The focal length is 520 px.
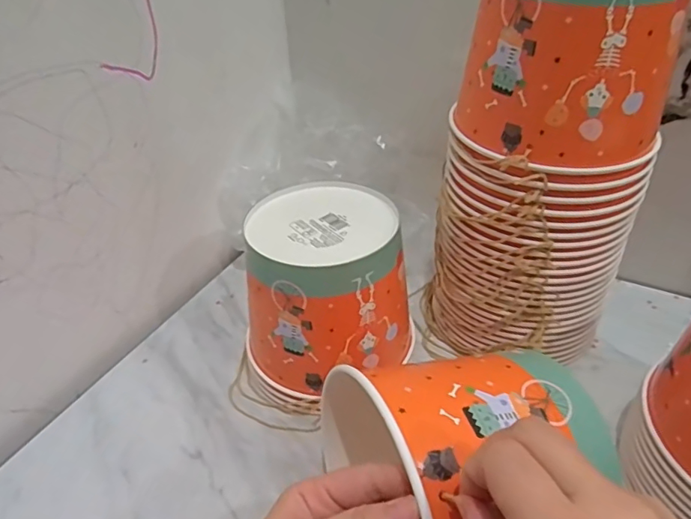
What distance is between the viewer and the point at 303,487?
287mm

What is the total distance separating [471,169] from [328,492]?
26.3 centimetres

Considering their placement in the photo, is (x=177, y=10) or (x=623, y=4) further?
(x=177, y=10)

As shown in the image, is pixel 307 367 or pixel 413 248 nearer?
pixel 307 367

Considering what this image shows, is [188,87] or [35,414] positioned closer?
[35,414]

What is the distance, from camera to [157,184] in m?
0.529

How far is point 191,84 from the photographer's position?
528 mm

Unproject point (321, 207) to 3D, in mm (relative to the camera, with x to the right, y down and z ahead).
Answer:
(-21, -47, 469)

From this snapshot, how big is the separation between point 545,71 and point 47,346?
1.527 feet

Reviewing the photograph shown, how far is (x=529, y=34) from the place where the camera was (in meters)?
0.343

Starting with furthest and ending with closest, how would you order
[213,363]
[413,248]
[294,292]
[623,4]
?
[413,248], [213,363], [294,292], [623,4]

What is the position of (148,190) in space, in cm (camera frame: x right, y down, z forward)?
(-19.7, -6.8, 52.2)

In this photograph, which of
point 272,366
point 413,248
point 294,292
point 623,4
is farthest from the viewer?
point 413,248

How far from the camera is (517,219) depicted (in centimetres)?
40.1

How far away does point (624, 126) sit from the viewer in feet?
1.179

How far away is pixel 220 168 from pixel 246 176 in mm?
43

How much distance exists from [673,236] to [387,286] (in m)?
0.313

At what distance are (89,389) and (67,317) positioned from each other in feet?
0.253

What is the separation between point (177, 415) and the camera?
0.477 meters

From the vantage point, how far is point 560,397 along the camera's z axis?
31.3 cm

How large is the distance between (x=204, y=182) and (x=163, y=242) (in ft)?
0.267

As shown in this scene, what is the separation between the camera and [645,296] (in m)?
0.568

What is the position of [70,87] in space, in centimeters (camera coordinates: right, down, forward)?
(-22.2, -13.9, 42.3)
